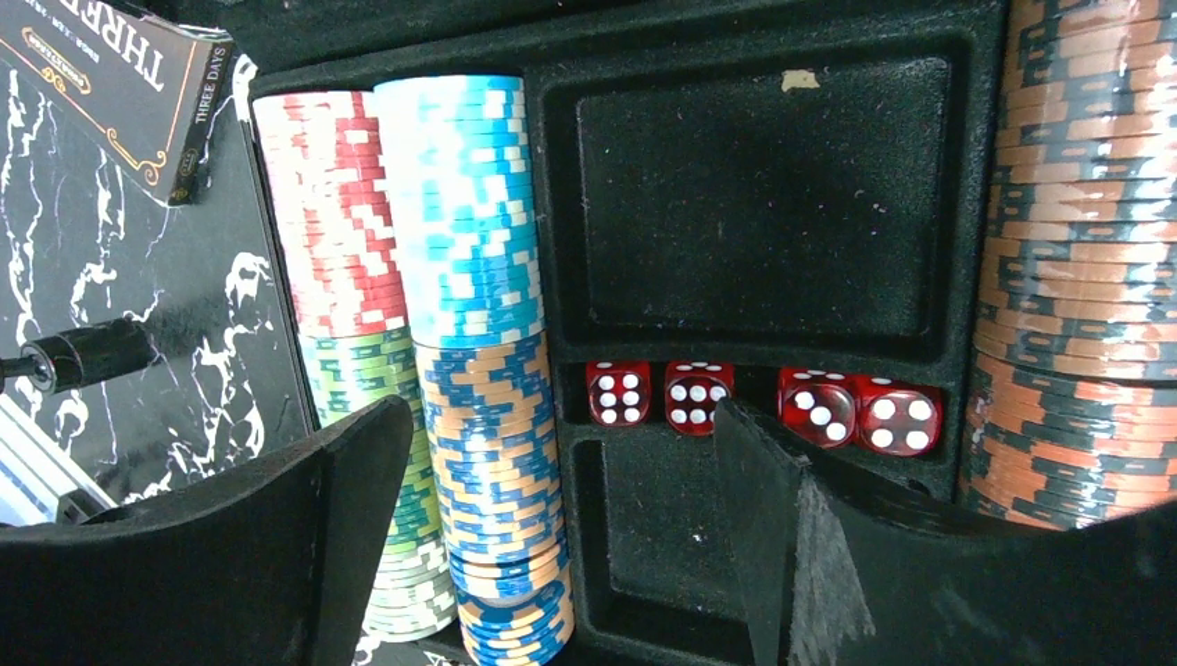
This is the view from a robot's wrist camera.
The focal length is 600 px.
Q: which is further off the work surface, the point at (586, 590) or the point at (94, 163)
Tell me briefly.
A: The one that's higher is the point at (586, 590).
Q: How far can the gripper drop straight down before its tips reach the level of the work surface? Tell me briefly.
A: The tool tip's height over the work surface is 1.9 inches.
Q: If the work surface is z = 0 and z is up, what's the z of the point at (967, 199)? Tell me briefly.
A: Relative to the work surface, the height of the point at (967, 199) is 1.0 inches.
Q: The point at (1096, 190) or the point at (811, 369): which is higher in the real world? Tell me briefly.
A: Of the point at (1096, 190) and the point at (811, 369), the point at (1096, 190) is higher.
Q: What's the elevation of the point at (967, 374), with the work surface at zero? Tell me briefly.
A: Relative to the work surface, the height of the point at (967, 374) is 1.0 inches.
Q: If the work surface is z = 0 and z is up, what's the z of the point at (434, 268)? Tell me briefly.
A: The point at (434, 268) is 1.8 inches above the work surface.
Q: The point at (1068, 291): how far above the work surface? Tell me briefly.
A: Measured up from the work surface, the point at (1068, 291) is at 1.7 inches.
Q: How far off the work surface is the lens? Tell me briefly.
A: The lens's height over the work surface is 6.7 inches.
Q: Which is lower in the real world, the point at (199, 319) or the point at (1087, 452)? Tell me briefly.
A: Of the point at (199, 319) and the point at (1087, 452), the point at (199, 319) is lower.
